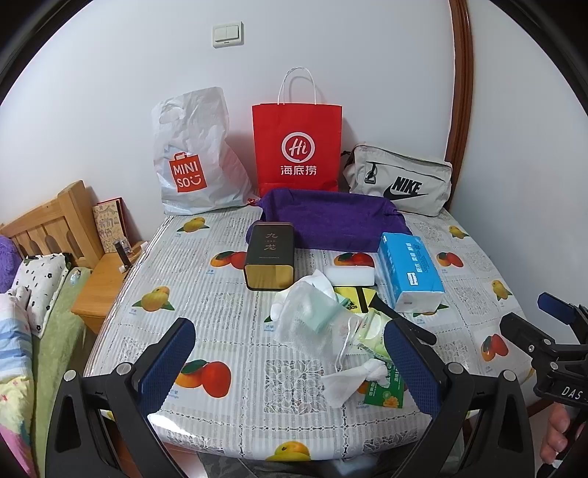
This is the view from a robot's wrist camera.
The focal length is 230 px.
At which pixel can you see a purple cloth basket, and how far away, in cm? If something is missing from the image, reply "None". <330, 216>, 56.3 cm
Work out which of the point at <365, 232> and the point at <396, 246> is closer to the camera. the point at <396, 246>
Distance of the point at <269, 184> from the lens, in cm? 61.2 cm
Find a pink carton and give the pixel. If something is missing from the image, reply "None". None
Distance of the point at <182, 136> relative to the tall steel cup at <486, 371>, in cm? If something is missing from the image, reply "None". None
Check whether the camera can see a red paper bag. (yes/no) yes
